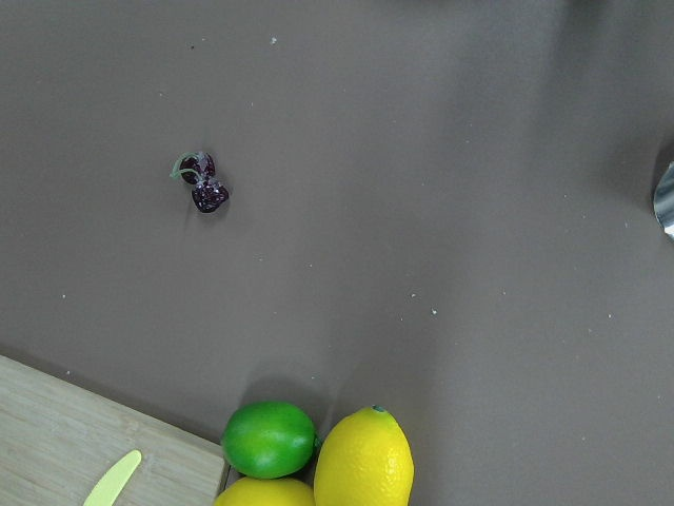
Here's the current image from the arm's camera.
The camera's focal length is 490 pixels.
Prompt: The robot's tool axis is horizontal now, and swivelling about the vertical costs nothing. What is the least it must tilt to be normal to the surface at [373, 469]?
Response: about 69 deg

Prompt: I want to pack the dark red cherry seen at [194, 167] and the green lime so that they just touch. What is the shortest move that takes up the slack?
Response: about 17.5 cm

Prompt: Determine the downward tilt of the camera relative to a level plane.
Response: about 77 deg

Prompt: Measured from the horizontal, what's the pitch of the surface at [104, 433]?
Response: about 5 deg

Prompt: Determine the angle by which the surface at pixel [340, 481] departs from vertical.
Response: about 70 deg

